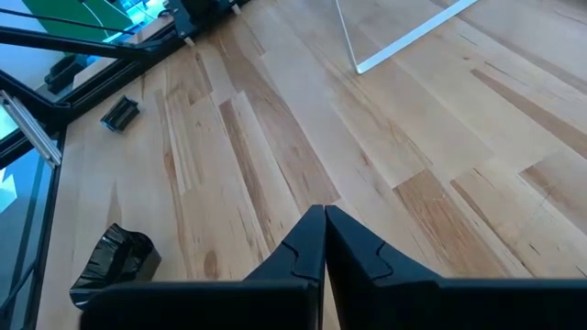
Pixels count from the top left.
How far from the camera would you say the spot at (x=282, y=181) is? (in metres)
approx. 0.327 metres

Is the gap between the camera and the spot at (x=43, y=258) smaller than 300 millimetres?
no

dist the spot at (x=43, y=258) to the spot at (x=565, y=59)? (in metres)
approx. 0.668 metres

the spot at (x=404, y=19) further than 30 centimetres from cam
yes

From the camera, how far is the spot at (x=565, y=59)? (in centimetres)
approx. 27.1 centimetres

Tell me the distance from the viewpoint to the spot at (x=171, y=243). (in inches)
approx. 13.6 inches

